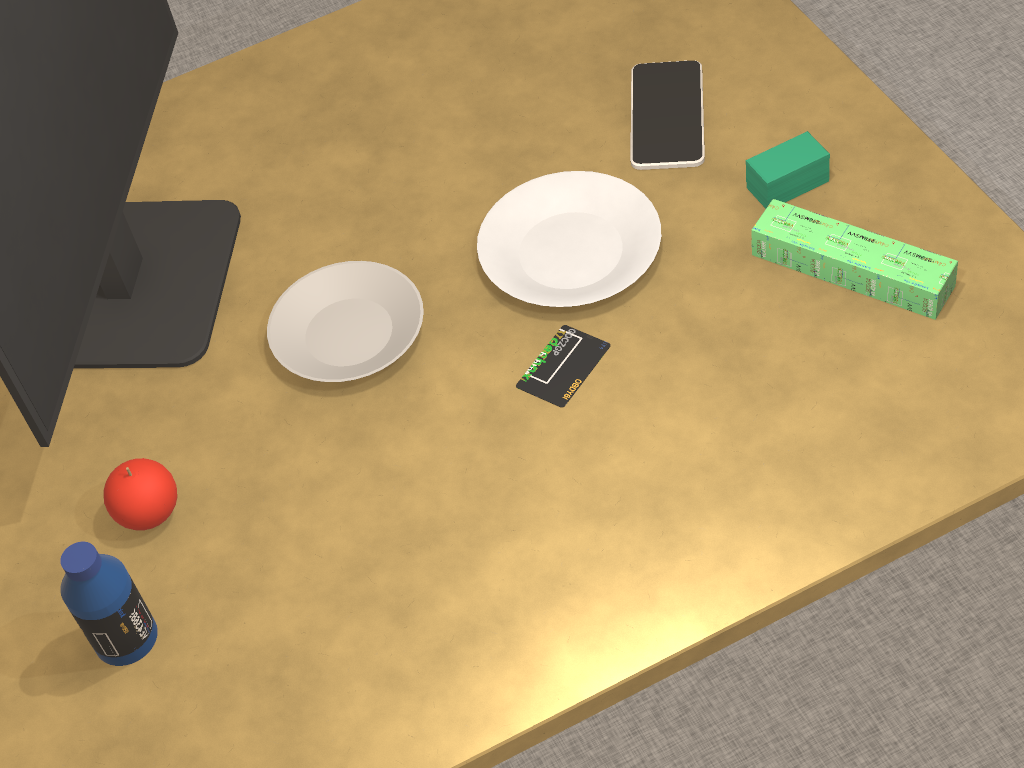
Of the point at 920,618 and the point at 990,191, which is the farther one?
the point at 990,191

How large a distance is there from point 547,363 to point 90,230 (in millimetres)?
443

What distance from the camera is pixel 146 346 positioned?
5.546 feet

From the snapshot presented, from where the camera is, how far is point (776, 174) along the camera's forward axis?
1.68 m

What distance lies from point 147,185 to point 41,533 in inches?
17.45

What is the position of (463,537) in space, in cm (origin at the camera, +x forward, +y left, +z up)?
(151.6, 4.2, -13.4)

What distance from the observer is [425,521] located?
1.53m

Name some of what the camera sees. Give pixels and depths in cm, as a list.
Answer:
- block (788, 170): 168.6 cm
- card (563, 366): 162.1 cm

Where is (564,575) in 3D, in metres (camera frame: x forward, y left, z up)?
(1.479, -0.045, -0.164)

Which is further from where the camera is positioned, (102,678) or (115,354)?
(115,354)

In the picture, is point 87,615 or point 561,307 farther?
point 561,307

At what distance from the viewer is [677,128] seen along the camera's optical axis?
1789mm

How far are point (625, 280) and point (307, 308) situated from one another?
1.026ft

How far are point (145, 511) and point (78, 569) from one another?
0.470 feet

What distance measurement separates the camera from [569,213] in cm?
173.8

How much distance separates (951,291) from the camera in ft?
5.30

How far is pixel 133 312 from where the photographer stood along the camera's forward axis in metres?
1.72

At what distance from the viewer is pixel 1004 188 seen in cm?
266.8
